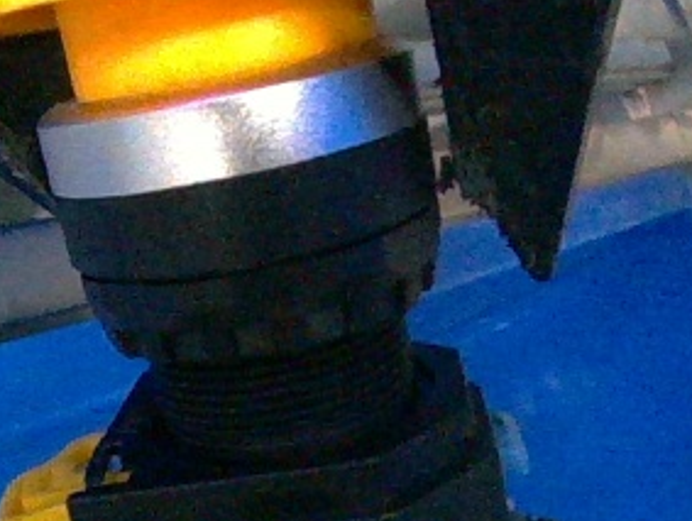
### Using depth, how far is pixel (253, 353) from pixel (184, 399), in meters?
Best guess: 0.010 m.

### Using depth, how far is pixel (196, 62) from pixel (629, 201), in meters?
Best guess: 0.310 m.

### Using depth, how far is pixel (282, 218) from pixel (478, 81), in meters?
Best guess: 0.018 m.

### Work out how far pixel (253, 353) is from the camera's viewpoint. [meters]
The depth is 0.071 m.

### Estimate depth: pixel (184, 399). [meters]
About 0.077 m.

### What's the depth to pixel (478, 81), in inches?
It's about 2.9 in away.

